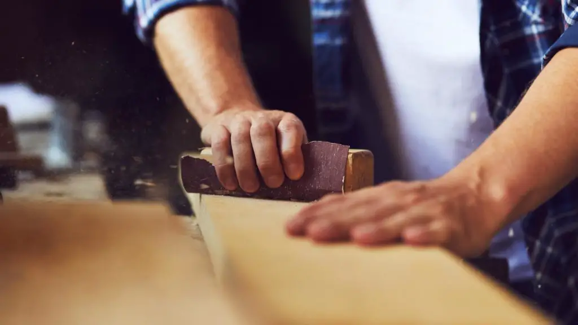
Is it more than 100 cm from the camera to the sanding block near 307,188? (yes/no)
no
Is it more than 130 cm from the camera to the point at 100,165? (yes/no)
no
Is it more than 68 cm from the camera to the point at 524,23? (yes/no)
yes
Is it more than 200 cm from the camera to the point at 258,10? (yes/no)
no
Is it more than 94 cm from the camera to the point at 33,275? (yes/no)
no
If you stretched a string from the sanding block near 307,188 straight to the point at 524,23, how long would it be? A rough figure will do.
around 0.35 m
